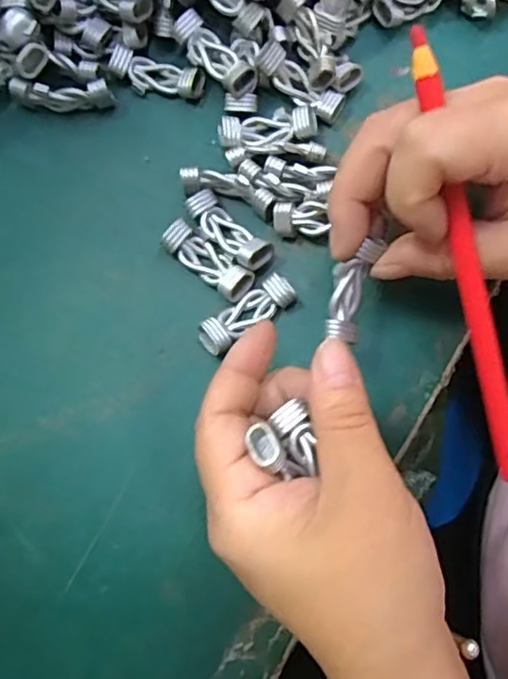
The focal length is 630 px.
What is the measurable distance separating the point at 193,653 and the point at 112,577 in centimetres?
4.4

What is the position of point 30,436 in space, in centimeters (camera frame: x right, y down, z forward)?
(-9.5, 4.1, 27.6)

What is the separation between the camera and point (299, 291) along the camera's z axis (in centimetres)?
27.9

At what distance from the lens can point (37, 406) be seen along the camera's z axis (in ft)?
0.914

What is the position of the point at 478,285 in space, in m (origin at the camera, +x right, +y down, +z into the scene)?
(0.082, -0.020, 0.223)

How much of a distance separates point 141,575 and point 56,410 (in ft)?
0.258

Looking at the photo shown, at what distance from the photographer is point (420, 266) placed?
234mm

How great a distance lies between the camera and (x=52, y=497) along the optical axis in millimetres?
269

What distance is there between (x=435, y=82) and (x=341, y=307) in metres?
0.089

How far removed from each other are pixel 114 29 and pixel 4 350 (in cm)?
16.2

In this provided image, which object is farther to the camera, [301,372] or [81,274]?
[81,274]

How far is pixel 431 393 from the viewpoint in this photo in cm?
26.9

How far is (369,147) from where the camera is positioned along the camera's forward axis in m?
0.217

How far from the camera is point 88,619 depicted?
260 millimetres

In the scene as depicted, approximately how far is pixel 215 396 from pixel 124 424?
2.73 inches

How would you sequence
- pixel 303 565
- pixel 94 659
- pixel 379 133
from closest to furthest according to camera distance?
pixel 303 565 → pixel 379 133 → pixel 94 659

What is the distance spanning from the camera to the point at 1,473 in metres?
0.273

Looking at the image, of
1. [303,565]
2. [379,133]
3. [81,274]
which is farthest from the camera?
[81,274]

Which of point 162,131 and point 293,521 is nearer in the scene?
point 293,521

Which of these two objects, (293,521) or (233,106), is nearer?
(293,521)

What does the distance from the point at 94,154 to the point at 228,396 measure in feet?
0.490

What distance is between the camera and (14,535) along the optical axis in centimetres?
26.8

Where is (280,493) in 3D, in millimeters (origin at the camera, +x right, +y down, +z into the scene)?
(9, 49, 203)
